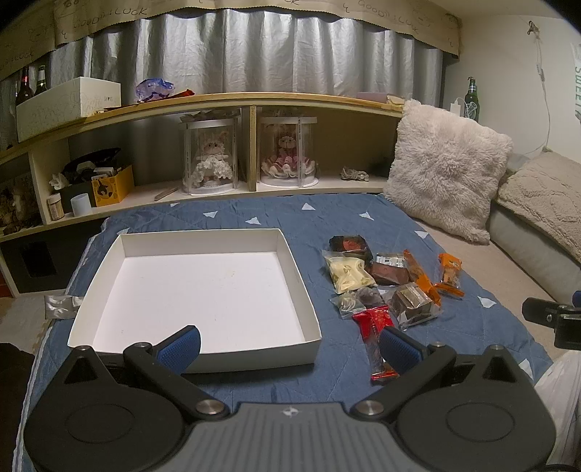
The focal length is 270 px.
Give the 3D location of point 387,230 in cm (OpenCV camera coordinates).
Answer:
(23.8, -8.4, 62.8)

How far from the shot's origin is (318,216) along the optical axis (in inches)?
25.96

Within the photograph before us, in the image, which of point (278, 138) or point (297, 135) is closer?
point (297, 135)

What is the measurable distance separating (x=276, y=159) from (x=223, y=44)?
521mm

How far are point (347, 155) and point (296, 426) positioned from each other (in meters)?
1.083

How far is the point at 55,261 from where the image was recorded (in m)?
0.678

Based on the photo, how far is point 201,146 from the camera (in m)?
0.688

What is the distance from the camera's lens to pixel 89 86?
454mm

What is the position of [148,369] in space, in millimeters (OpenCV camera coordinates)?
(-46, 33, 75)

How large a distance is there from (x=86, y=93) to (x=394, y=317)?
88.4cm

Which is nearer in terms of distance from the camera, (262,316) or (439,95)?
(262,316)

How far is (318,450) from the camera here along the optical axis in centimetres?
4.6

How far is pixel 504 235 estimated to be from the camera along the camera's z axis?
61.7cm

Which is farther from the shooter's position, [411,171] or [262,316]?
[411,171]

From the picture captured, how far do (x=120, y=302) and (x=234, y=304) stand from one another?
0.622 feet

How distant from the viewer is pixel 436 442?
43 millimetres

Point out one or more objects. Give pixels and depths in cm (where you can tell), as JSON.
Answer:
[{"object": "empty white box", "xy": [87, 312], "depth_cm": 30.0}, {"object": "wooden shelf", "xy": [254, 102], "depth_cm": 60.7}, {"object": "red packet", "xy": [376, 329]}, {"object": "pale bag", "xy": [347, 272], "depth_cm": 46.6}]

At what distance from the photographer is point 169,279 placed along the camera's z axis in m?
0.429
